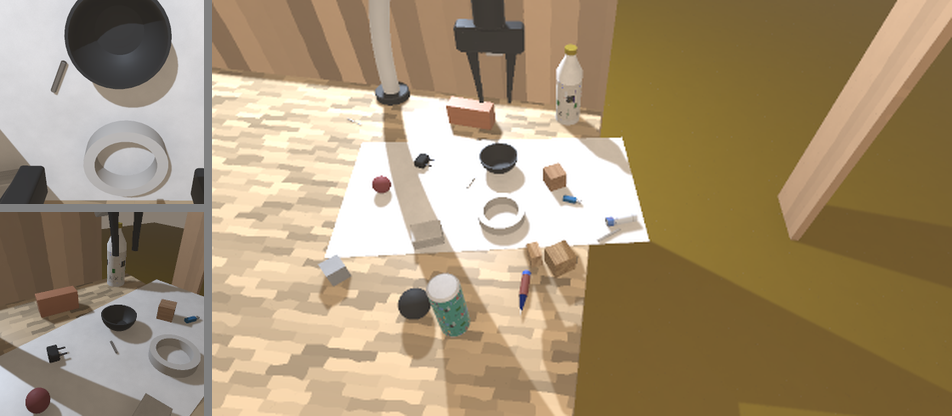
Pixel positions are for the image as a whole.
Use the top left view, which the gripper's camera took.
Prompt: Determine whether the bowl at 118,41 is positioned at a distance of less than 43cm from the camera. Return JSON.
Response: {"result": true}

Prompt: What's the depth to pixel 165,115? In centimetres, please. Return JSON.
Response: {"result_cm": 29.9}

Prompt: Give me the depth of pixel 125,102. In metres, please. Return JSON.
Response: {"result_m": 0.296}

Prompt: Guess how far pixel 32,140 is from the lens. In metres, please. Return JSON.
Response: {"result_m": 0.334}

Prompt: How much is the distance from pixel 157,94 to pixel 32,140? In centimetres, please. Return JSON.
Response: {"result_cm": 16.6}

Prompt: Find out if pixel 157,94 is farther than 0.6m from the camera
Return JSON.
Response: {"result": false}

